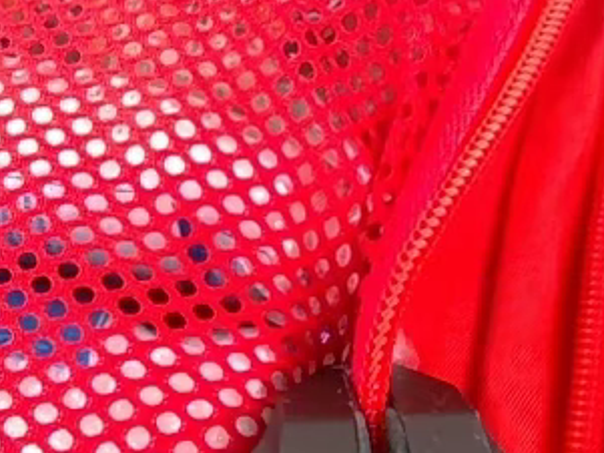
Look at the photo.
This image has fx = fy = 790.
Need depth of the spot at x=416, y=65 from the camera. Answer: It's roughly 11.0 cm from the lens.
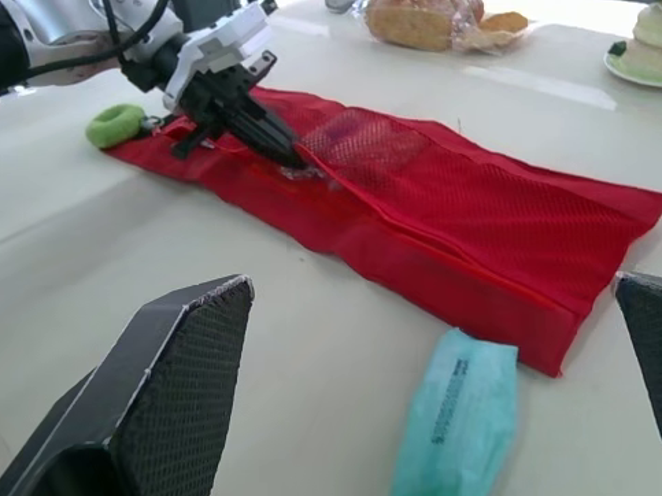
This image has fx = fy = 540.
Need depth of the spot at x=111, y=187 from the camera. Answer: It's roughly 48.4 cm from the lens.
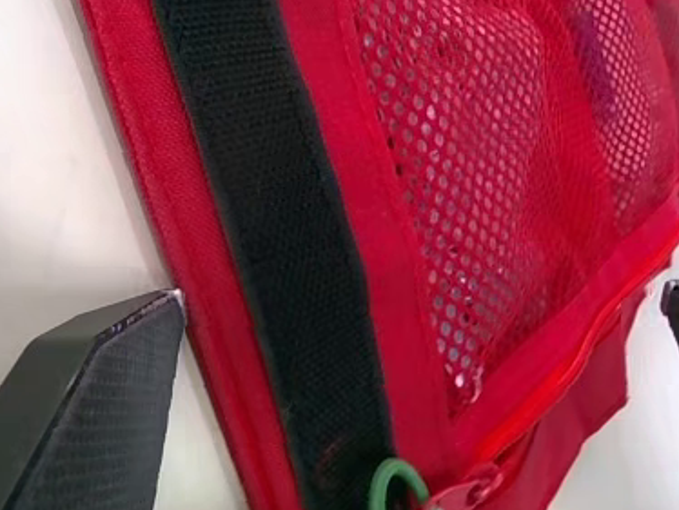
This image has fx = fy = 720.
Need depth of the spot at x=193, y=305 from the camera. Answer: It's roughly 10.3 cm from the lens.
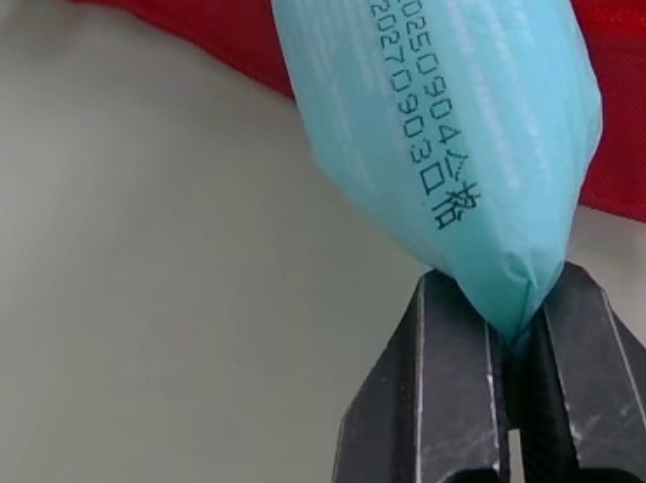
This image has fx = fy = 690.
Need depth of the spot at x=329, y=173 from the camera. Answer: It's roughly 8.8 cm from the lens.
